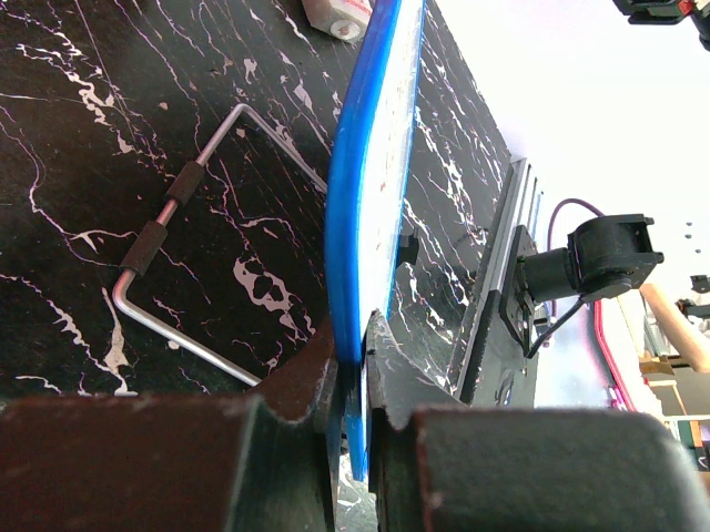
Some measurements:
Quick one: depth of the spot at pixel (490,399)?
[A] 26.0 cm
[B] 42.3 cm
B
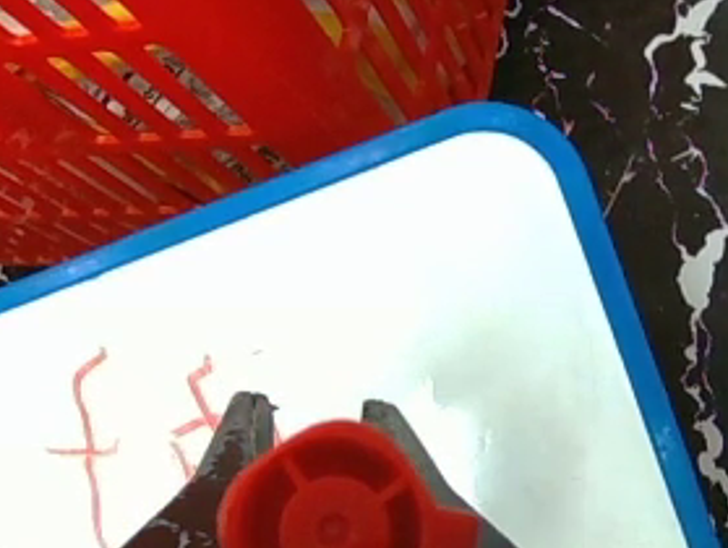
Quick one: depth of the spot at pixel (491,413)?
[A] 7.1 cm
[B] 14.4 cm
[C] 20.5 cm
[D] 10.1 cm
C
